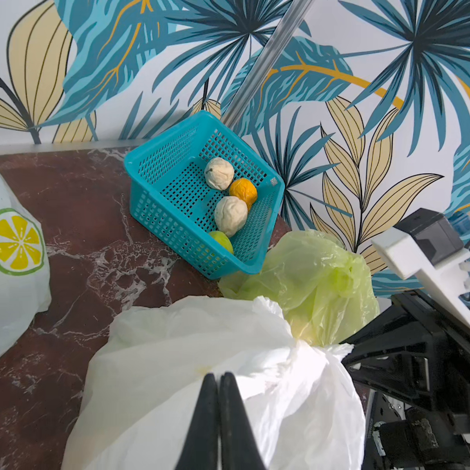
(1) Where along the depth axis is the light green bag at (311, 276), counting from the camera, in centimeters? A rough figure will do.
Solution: About 42 centimeters.
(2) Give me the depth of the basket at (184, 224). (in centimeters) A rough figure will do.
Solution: 38 centimeters, roughly.
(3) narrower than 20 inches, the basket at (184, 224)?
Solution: Yes
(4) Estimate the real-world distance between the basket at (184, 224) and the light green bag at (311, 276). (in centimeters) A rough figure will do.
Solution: 22 centimeters or so.
